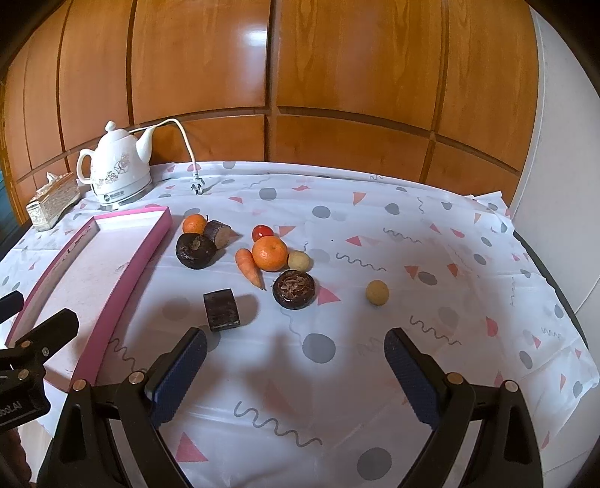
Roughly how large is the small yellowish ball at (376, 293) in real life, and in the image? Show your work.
Real size ≈ 2.7 cm
Edge pixels: (368, 302), (386, 284)
Apparent size = √((386 - 368)² + (302 - 284)²) = 25 px
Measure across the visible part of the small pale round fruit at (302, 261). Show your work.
Real size ≈ 2.7 cm
Edge pixels: (288, 258), (311, 263)
Apparent size = √((311 - 288)² + (263 - 258)²) = 24 px
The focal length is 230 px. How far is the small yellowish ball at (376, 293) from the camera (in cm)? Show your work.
Distance from the camera = focal length · real size / apparent size = 230 · 2.7 / 25 = 24.8 cm
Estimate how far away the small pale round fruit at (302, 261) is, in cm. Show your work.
Distance from the camera = focal length · real size / apparent size = 230 · 2.7 / 24 = 25.9 cm
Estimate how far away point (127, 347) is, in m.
0.17
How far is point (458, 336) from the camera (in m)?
0.20
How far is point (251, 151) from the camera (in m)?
0.48
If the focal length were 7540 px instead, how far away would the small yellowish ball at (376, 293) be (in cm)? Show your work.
Distance from the camera = focal length · real size / apparent size = 7540 · 2.7 / 25 = 814.3 cm
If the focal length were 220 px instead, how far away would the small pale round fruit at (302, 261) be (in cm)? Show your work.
Distance from the camera = focal length · real size / apparent size = 220 · 2.7 / 24 = 24.8 cm
